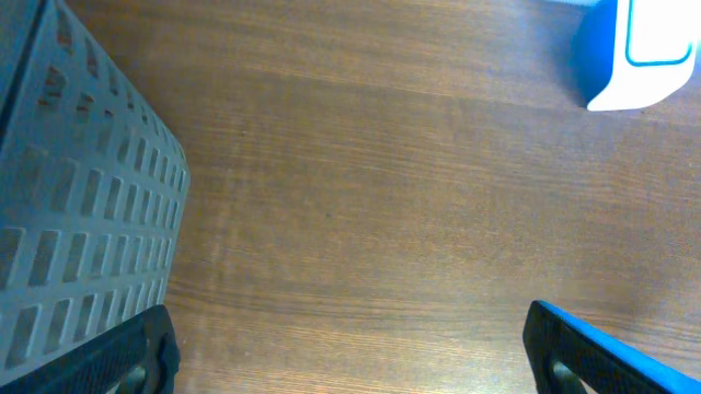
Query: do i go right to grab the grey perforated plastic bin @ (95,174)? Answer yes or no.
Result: no
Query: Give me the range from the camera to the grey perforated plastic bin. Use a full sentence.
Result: The camera's distance to the grey perforated plastic bin comes out to 21.1cm.
